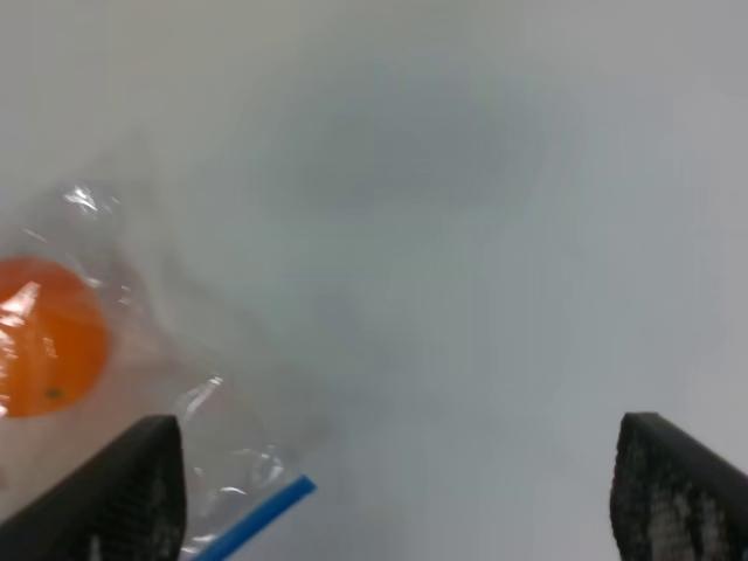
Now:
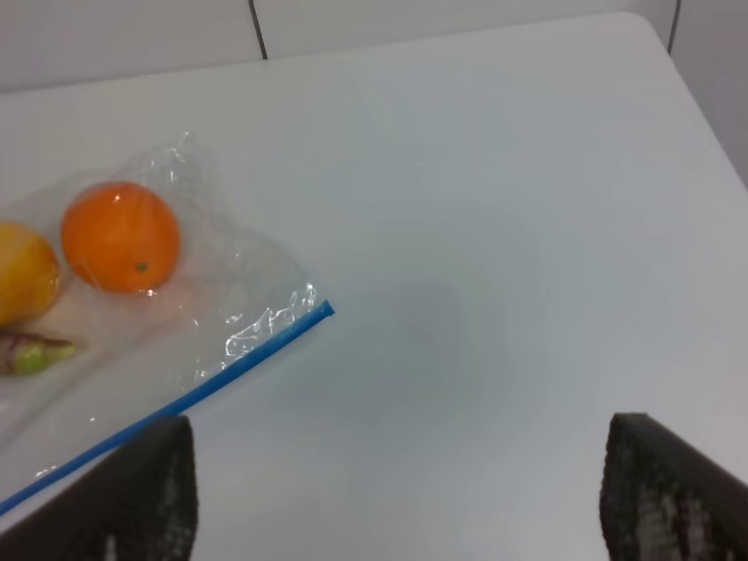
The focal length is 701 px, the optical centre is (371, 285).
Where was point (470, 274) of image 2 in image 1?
[511, 436]
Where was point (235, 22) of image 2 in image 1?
out of view
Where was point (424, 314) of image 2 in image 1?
[445, 507]
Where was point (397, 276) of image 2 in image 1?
[409, 430]
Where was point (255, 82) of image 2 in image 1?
[210, 39]
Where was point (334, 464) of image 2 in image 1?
out of view
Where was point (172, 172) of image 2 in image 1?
[97, 209]
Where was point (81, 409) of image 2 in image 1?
out of view
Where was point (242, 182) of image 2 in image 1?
[194, 235]
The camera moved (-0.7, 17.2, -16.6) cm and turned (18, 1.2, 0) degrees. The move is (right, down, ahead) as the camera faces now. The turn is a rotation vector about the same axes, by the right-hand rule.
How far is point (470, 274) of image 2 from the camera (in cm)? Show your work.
Match in image 1: (511, 436)
Lens distortion: small
Corrected for the turn = (511, 436) rotated by (-18, -1.2, 0) degrees = (513, 691)
Shift in y = 691 - 274 = 417 px
Pixels from centre = 691 - 285 = 406 px
Depth = (focal length · move down - pixels from centre · move ahead) / shift = (701 · 17.2 - 406 · (-16.6)) / 417 = (12057.2 - (-6739.6)) / 417 = 18796.8 / 417 = 45.1 cm
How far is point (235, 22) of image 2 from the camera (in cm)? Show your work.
Match in image 1: out of view, so can't triangulate
Depth by eye ≈ 62.7 cm
